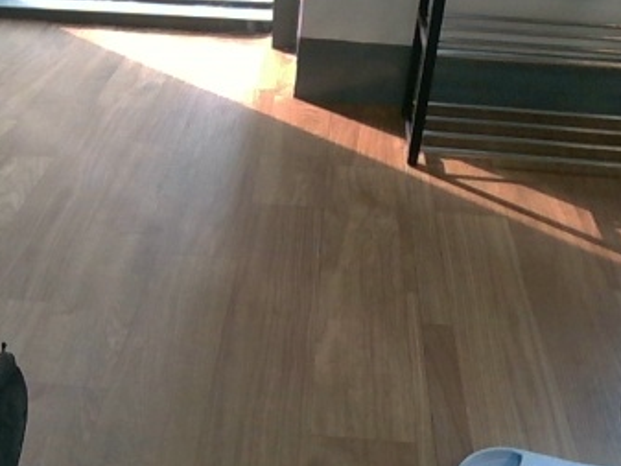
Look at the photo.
What distance is pixel (x=544, y=146) from the camera at (millimetres)? Around 1243 millimetres.
What distance is pixel (x=292, y=175) from the camera at (millimetres)? Around 1134 millimetres.
What distance is pixel (x=28, y=91) from the camera at (millimetres)? Around 1355 millimetres.
What distance is pixel (x=120, y=266) from the camera at (millimetres)? Around 924 millimetres.
What distance is pixel (x=522, y=284) from the camera at (millimetres)? Around 937 millimetres.
